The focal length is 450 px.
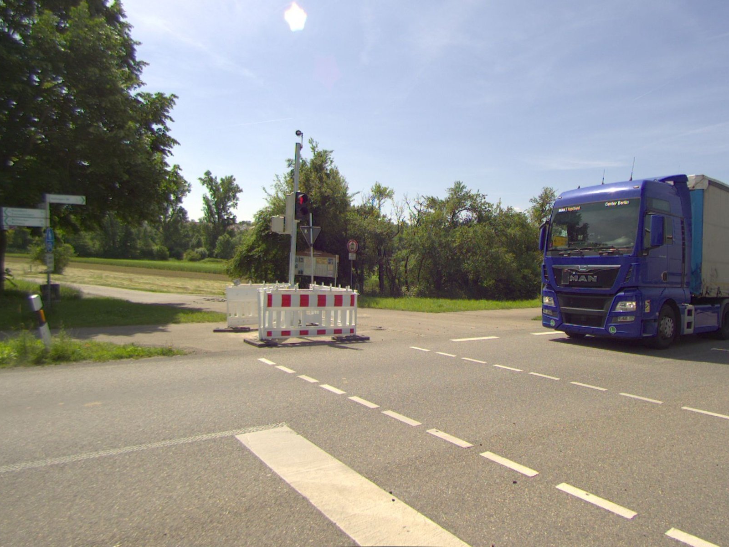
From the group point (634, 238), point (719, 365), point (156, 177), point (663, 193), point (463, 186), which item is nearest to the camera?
point (719, 365)

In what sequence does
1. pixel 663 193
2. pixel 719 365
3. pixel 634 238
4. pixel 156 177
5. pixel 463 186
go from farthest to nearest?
pixel 463 186 → pixel 156 177 → pixel 634 238 → pixel 663 193 → pixel 719 365

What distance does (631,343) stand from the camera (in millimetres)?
10221

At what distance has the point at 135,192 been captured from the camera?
16229 millimetres

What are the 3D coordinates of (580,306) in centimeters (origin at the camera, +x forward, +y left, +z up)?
(1047, -519, -76)

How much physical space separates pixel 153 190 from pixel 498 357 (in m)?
13.7

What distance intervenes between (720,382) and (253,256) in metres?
20.7

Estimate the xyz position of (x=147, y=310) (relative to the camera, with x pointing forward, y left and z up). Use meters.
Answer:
(14.25, 6.64, -1.10)

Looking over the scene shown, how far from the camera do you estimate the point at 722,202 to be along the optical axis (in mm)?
11441

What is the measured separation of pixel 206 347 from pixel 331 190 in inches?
534

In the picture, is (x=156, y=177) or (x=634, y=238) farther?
(x=156, y=177)

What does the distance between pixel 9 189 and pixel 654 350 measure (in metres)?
16.8

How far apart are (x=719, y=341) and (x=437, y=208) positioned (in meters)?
16.6

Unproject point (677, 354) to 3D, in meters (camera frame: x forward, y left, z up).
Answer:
(8.68, -6.34, -1.58)

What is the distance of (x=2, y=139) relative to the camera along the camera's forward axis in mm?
13580

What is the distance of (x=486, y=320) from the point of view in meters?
14.4

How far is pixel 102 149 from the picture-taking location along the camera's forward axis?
45.0ft

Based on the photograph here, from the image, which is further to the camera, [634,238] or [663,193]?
[634,238]

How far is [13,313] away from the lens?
1204 cm

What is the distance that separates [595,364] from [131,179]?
15.2 m

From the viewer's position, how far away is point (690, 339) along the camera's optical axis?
11094mm

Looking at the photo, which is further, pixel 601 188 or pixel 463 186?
pixel 463 186

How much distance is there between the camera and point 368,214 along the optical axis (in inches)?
986
